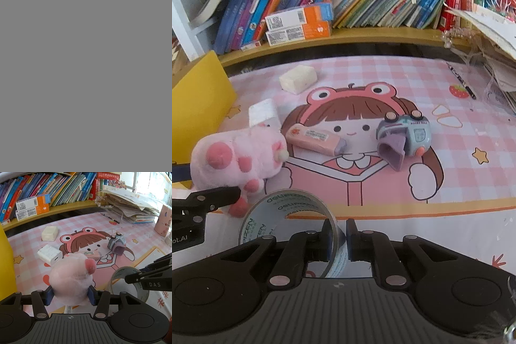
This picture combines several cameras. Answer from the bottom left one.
Prompt: Planning a pinch grasp on the pink plush paw at pixel (71, 276): how wide is it? [metres]
Response: around 0.061 m

Prompt: Which one is farther, camera-wise: the pink plush paw at pixel (71, 276) or the bookshelf at pixel (66, 207)?
Response: the bookshelf

Prompt: The white charger at pixel (50, 254) to the pink plush paw at pixel (71, 276), how far? [metres]
Response: around 0.131 m

